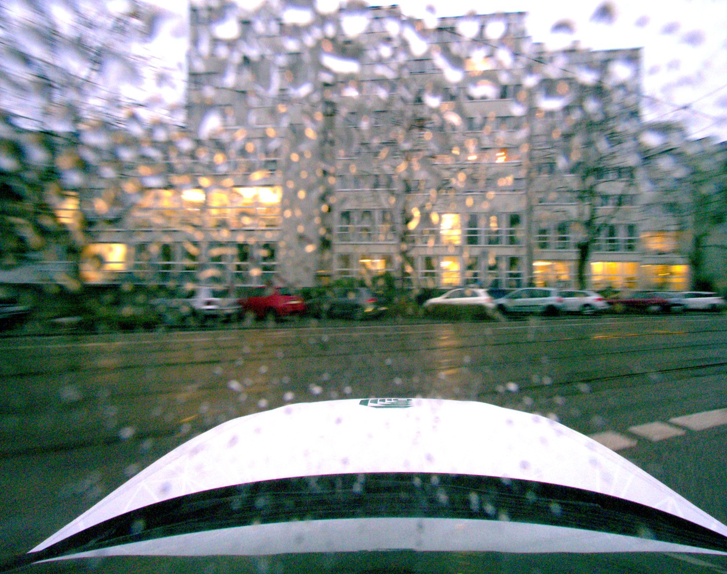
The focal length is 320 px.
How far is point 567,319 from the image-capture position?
15043mm

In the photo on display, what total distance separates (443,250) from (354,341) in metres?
21.6

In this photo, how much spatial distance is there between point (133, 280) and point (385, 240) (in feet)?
61.1

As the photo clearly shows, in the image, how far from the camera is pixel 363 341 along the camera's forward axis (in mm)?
8429

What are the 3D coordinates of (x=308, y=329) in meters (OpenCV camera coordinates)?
(-1.82, 1.39, 10.99)

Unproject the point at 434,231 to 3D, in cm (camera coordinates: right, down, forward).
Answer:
(739, -561, 3277)

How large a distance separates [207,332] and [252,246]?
1649 cm

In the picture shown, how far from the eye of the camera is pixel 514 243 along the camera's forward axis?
89.1 feet

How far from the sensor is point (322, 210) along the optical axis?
32034 mm

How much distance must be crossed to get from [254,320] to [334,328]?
4.11 m

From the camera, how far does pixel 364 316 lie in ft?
46.7

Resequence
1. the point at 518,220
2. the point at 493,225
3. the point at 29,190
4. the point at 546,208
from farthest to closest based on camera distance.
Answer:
1. the point at 493,225
2. the point at 518,220
3. the point at 546,208
4. the point at 29,190

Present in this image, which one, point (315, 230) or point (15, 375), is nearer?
point (15, 375)

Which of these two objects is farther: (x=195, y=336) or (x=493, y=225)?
(x=493, y=225)

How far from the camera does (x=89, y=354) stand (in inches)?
268

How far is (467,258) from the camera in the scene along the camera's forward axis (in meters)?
32.0

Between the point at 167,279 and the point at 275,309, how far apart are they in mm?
11318

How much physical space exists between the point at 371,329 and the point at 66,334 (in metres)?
8.95

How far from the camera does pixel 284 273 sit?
21394 millimetres

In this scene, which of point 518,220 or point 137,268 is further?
point 518,220

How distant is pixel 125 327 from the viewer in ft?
35.0

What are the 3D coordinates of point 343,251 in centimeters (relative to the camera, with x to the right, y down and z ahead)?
(-166, -306, 2781)

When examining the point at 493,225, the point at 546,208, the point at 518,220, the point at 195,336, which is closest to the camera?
the point at 195,336
